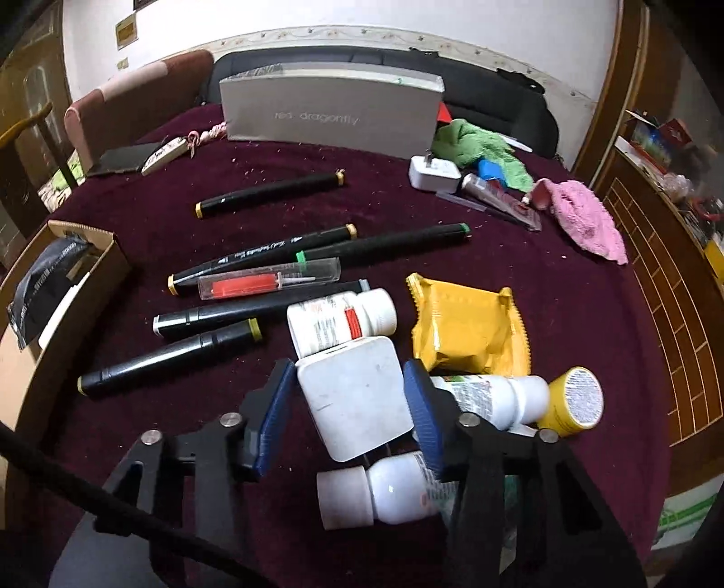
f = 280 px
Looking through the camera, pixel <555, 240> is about 242 mm away.
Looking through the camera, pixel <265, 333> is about 165 mm away.
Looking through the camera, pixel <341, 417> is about 110 mm away.
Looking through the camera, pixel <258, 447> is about 67 mm away.
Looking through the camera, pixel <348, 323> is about 141 mm away.
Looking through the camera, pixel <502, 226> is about 244 mm away.
